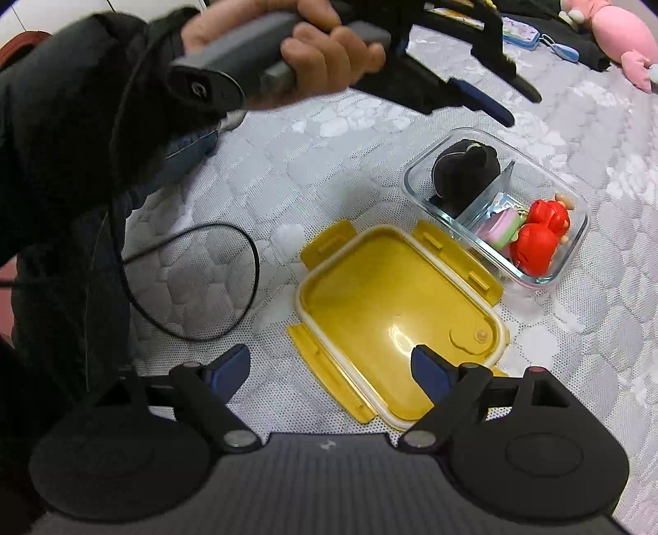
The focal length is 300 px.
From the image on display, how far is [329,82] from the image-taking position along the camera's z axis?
0.446 feet

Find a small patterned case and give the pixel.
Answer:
[520,32]

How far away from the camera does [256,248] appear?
35.8 cm

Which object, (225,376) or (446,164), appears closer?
(225,376)

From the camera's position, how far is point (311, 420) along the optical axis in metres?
0.258

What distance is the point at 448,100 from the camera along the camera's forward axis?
18.8 centimetres

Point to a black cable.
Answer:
(257,267)

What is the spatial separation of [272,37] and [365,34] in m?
0.058

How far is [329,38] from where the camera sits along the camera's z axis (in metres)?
0.117

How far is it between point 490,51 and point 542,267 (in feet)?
0.644

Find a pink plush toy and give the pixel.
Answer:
(617, 37)

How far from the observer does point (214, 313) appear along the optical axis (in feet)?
1.085

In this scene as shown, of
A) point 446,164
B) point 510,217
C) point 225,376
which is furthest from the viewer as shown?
point 446,164

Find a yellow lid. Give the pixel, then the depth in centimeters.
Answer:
(394, 312), 28.2 centimeters

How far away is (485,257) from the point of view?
266 millimetres

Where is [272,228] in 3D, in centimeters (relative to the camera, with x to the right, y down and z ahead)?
(-6.7, -5.8, 36.7)

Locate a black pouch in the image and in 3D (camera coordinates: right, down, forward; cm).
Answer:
(464, 168), at (13.7, -10.7, 27.2)

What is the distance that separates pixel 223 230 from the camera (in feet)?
1.263

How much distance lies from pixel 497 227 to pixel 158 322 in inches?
15.57

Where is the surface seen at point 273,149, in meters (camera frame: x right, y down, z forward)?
(-0.084, -0.195, 0.440)

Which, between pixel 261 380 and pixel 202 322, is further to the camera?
pixel 202 322

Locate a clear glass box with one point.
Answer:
(539, 182)
